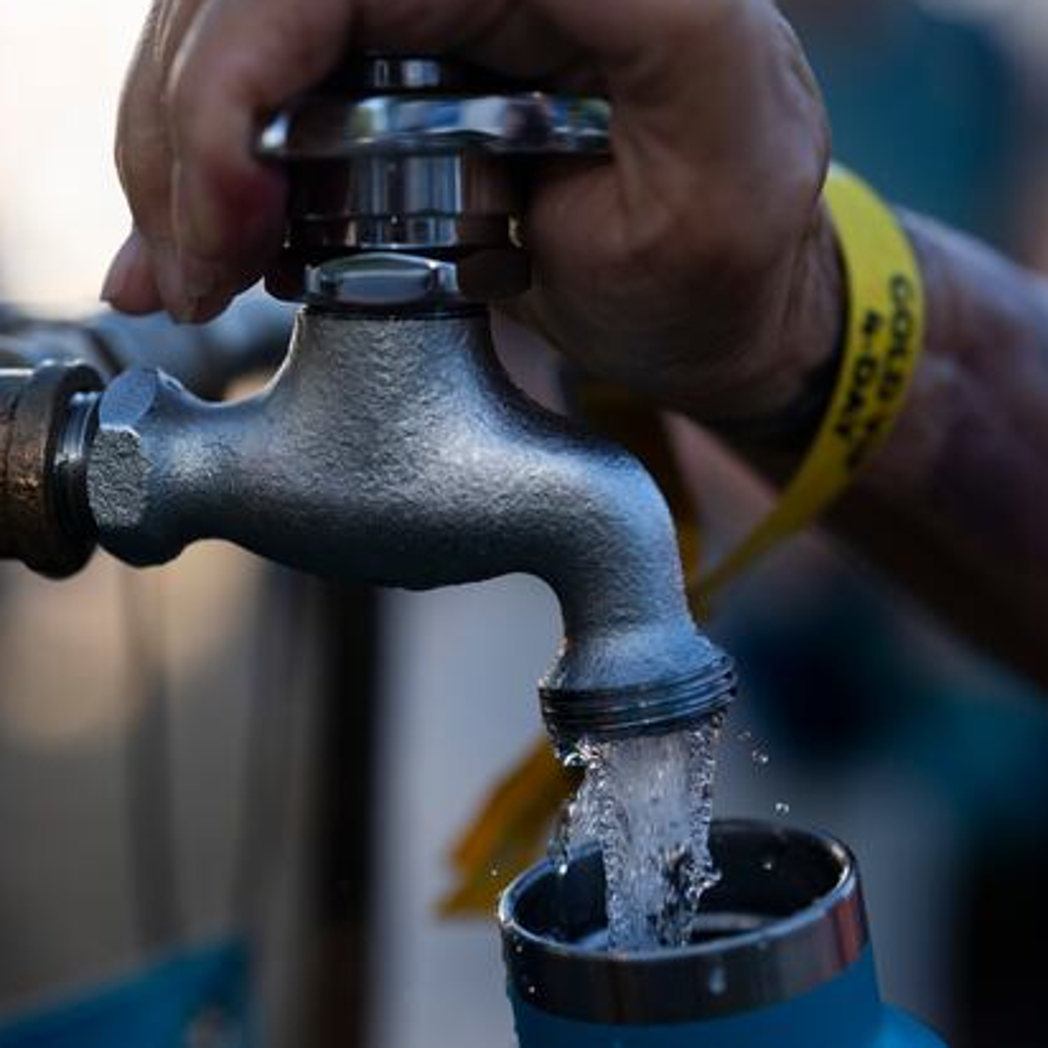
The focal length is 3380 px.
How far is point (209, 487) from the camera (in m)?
0.449
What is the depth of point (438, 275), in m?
0.440
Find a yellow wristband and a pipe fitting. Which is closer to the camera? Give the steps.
Yellow wristband: at (861, 375), depth ≈ 55.6 cm
Pipe fitting: at (420, 502), depth ≈ 44.3 cm
Compare the depths: 44.3 < 55.6
Answer: pipe fitting
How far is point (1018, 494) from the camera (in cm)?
61.7
